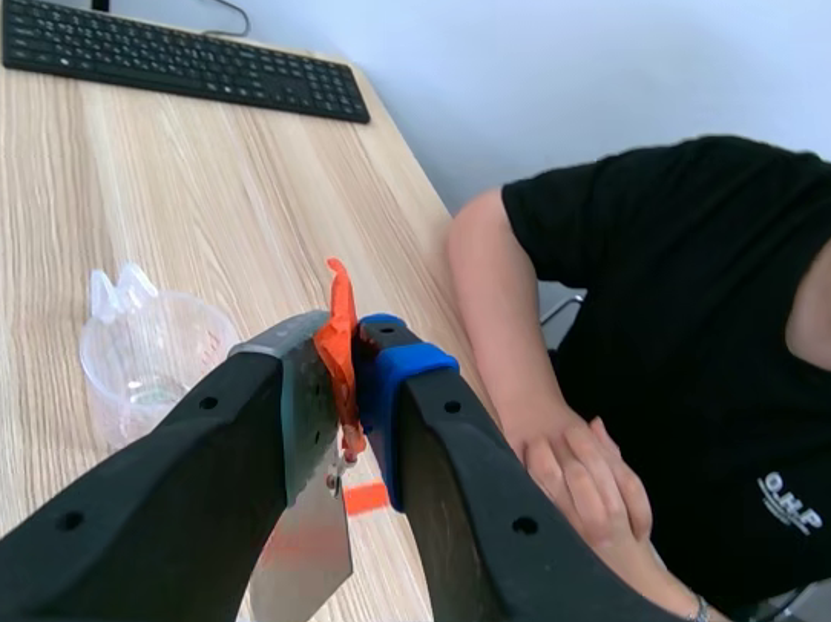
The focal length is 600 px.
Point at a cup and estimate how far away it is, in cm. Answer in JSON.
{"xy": [154, 342], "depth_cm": 42.2}
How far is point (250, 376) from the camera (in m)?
0.097
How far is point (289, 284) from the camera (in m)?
0.568
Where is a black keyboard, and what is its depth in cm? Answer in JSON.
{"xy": [48, 39], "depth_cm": 62.2}
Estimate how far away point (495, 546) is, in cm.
6.3
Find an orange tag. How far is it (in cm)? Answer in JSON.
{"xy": [333, 340], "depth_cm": 11.5}
